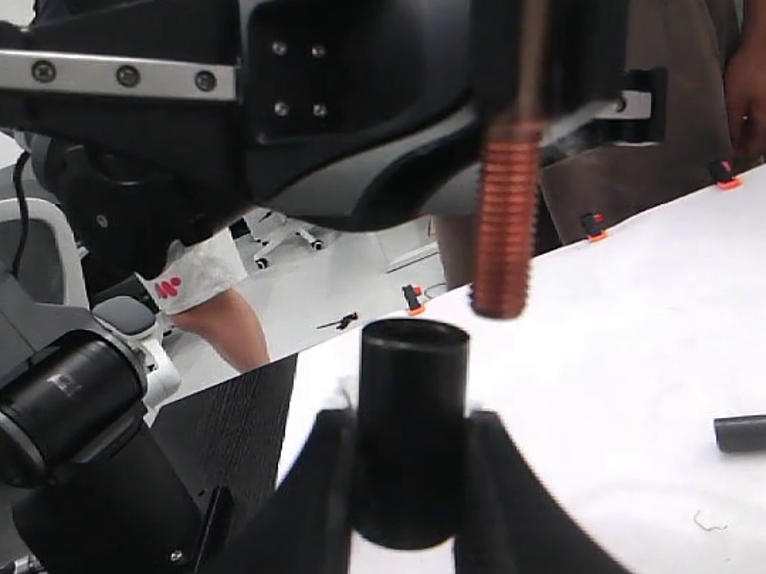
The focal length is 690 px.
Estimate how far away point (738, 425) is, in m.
0.365
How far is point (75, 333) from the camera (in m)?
0.464
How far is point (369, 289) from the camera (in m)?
2.872
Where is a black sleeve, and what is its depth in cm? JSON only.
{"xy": [412, 393], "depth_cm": 10.1}
